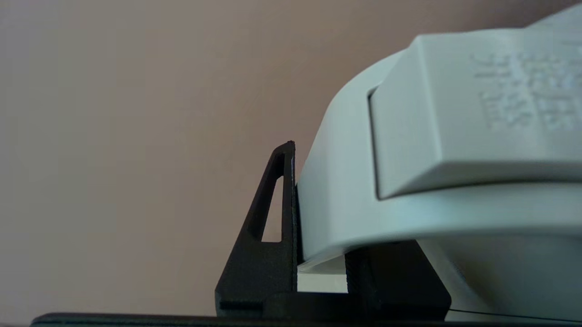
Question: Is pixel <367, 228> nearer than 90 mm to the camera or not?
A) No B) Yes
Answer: B

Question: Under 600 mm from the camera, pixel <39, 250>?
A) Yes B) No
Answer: A

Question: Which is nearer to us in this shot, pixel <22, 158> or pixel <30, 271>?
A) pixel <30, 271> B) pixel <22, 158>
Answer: B

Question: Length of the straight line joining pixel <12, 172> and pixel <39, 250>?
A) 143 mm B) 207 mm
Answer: A

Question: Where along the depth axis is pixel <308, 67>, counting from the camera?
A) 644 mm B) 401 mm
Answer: B

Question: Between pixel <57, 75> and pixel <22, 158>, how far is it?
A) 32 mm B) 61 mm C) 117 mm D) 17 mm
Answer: C

